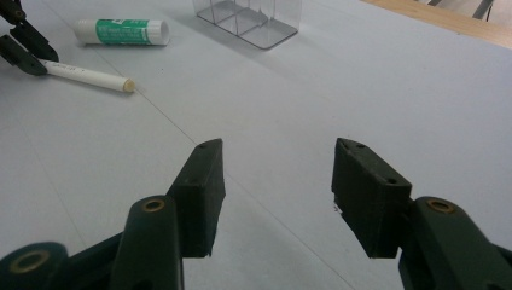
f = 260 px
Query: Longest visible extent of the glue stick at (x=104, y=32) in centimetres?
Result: About 9.9cm.
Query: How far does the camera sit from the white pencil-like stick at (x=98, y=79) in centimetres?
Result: About 24.1cm.
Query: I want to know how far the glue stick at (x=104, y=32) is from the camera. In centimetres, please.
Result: About 27.4cm.
